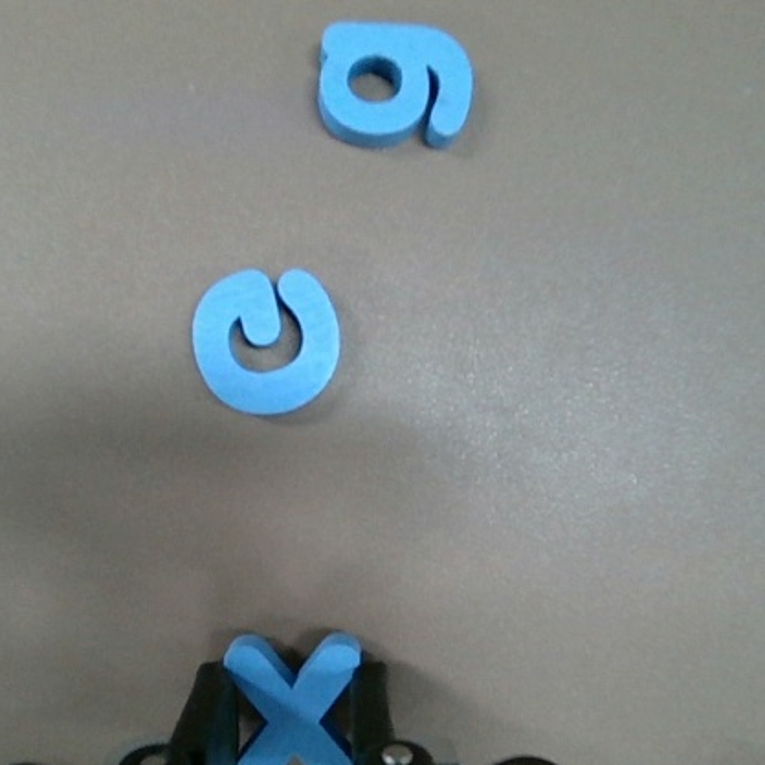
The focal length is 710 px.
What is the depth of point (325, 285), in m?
0.16
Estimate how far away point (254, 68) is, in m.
0.16
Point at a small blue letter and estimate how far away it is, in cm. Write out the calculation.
Position in the image: (419, 59)
Endpoints: (319, 83), (472, 86)
Apparent size = √((472 − 319)² + (86 − 83)²) = 153 px
True size ≈ 3.2 cm
Distance = focal length × true size ÷ apparent size = 710 × 3.2 ÷ 153 = 14.8 cm
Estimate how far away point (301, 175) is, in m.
0.16
